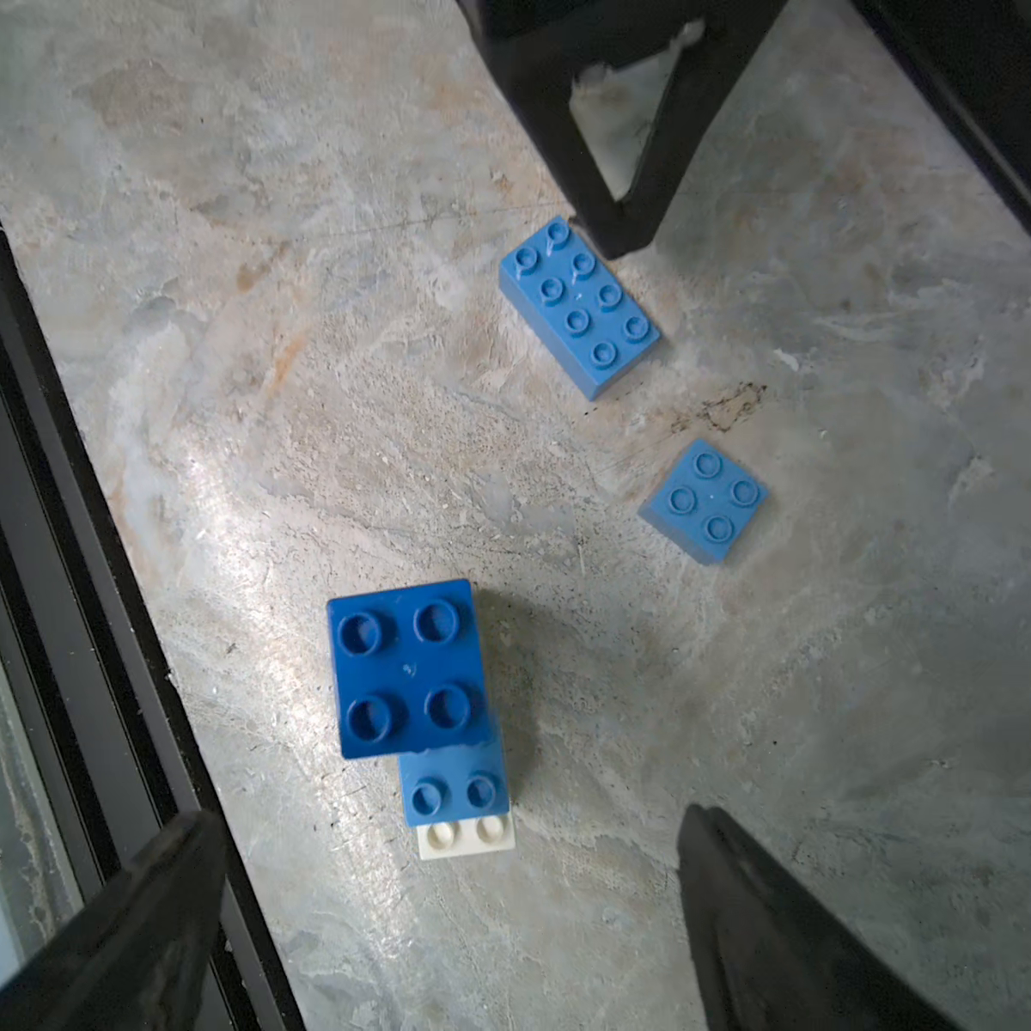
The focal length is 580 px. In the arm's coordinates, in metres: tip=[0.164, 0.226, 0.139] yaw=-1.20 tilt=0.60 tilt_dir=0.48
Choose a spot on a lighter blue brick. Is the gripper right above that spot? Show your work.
Lighter blue brick: pixel (451, 790)
Going straight down, the gripper lands at: (468, 697)
Offset right in the image: about -0.003 m
Offset up in the image: about -0.017 m
Image right, in the arm's axes = (cos(yaw), sin(yaw)) = (cos(-1.20), sin(-1.20)) = (0.362, -0.932)
Image up, in the arm's axes = (-sin(yaw), cos(yaw)) = (0.932, 0.362)
Move = offset right * image right + offset up * image up = -0.003 * (0.362, -0.932) + (-0.017) * (0.932, 0.362) = (-0.017, -0.003) m
New position = tip + move = (0.164, 0.226) + (-0.017, -0.003) = (0.147, 0.223) m
Length of the move = sqrt((-0.017)^2 + (-0.003)^2) = 0.017 m
Lined up (within 0.02 m)? 0.017 < 0.02, so yes
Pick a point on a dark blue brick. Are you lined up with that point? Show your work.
Dark blue brick: pixel (408, 671)
Going straight down, the gripper lands at: (468, 697)
Offset right in the image: about -0.009 m
Offset up in the image: about 0.022 m
Image right, in the arm's axes = (cos(yaw), sin(yaw)) = (cos(-1.20), sin(-1.20)) = (0.362, -0.932)
Image up, in the arm's axes = (-sin(yaw), cos(yaw)) = (0.932, 0.362)
Move = offset right * image right + offset up * image up = -0.009 * (0.362, -0.932) + 0.022 * (0.932, 0.362) = (0.017, 0.016) m
New position = tip + move = (0.164, 0.226) + (0.017, 0.016) = (0.181, 0.242) m
Length of the move = sqrt(0.017^2 + 0.016^2) = 0.023 m
Lined up (within 0.02 m)? 0.023 >= 0.02, so no
